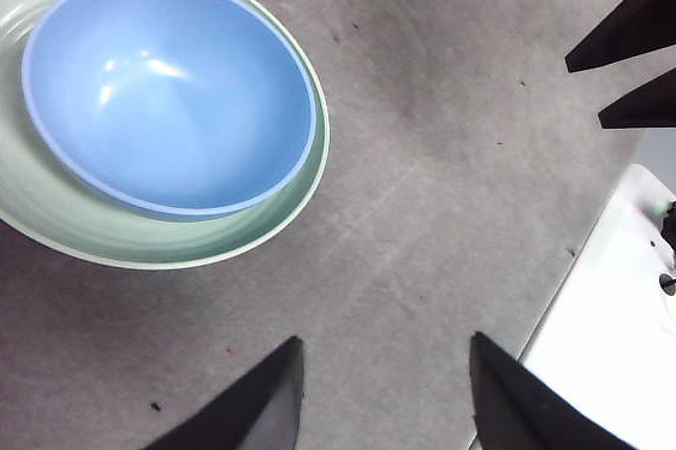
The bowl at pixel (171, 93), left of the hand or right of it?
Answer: The bowl at pixel (171, 93)? left.
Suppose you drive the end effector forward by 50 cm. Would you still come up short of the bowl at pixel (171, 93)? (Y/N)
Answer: N.
